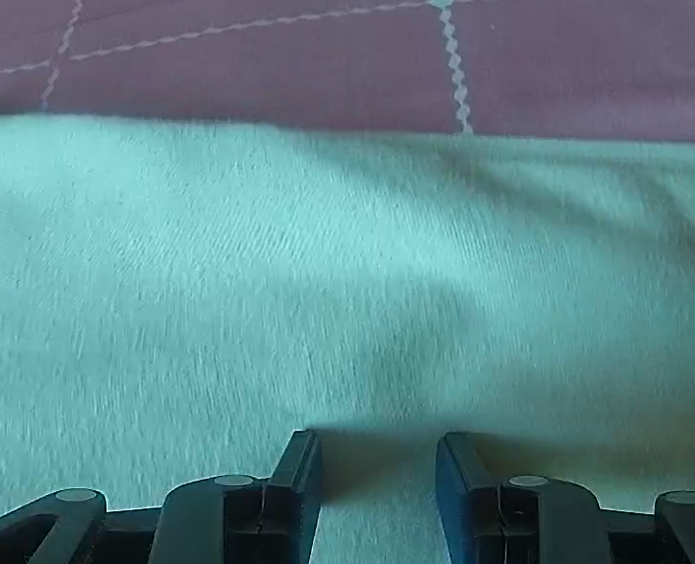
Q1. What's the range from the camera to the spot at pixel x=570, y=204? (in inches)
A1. About 7.1 inches.

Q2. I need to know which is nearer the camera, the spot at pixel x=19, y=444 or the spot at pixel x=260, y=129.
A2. The spot at pixel x=19, y=444.

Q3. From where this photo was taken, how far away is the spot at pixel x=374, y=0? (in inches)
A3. About 10.2 inches.

